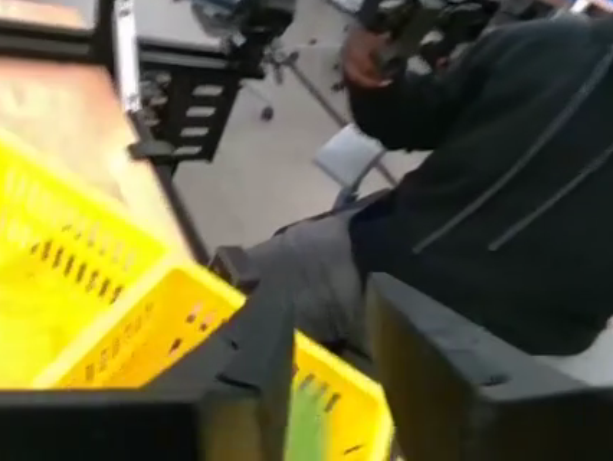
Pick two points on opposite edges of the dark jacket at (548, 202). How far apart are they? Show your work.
Physical span ≈ 46.2 cm
Endpoints: (548, 20), (548, 353)
Span in the image = 353 - 20 = 333 px
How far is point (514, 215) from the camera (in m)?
0.616
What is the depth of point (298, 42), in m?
3.265
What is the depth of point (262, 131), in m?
2.247
